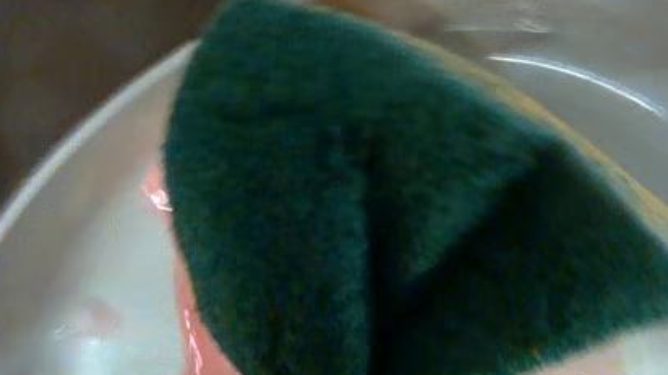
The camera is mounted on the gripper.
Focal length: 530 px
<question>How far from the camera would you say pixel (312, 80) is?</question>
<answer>Close to 0.098 metres.</answer>
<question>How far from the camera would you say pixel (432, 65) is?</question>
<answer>Close to 0.102 metres.</answer>
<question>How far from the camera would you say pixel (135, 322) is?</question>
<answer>Close to 0.103 metres.</answer>
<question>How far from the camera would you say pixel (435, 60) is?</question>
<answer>Close to 0.102 metres.</answer>
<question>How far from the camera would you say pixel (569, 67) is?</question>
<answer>Close to 0.108 metres.</answer>
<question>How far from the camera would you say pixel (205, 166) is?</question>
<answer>Close to 0.096 metres.</answer>
